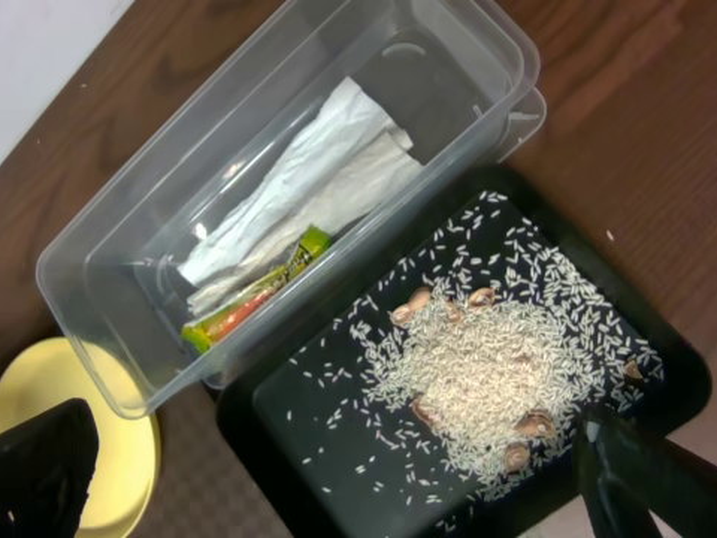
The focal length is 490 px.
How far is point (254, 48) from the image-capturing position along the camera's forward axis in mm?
305

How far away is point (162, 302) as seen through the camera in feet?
1.28

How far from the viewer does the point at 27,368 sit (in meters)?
0.43

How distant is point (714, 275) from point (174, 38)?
0.44m

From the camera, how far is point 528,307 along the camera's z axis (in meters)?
0.33

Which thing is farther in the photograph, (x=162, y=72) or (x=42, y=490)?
(x=162, y=72)

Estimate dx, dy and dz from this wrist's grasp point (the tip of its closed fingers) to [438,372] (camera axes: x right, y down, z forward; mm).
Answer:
(61, 38, 249)

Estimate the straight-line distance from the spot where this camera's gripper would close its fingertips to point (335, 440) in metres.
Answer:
0.28

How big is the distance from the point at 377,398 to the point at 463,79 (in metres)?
0.23

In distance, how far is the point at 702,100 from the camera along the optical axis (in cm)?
31.1

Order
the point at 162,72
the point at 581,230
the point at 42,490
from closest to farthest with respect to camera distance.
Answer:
the point at 42,490
the point at 581,230
the point at 162,72

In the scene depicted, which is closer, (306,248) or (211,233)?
(306,248)

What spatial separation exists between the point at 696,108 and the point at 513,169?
11.3cm

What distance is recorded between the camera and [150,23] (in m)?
0.42

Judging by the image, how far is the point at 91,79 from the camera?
43.1 cm

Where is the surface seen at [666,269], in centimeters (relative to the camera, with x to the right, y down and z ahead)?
(19.2, 0.0, 31.4)

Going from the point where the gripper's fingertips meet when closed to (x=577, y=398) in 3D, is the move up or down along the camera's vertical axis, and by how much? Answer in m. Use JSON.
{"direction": "down", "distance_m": 0.049}

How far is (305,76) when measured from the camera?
0.36m

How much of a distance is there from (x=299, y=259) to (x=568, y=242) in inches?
7.13

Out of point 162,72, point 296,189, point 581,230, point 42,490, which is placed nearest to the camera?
point 42,490

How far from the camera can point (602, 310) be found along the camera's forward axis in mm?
321

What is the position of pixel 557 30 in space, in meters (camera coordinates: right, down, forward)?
(0.134, -0.161, 0.333)

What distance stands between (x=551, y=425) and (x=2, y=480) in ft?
1.06

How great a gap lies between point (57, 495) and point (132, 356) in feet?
0.88

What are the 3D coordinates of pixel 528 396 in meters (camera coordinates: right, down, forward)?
(0.112, 0.085, 0.329)

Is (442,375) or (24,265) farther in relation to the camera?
(24,265)

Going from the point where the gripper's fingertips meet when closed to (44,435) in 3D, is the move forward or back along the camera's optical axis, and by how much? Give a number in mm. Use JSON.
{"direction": "back", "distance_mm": 19}
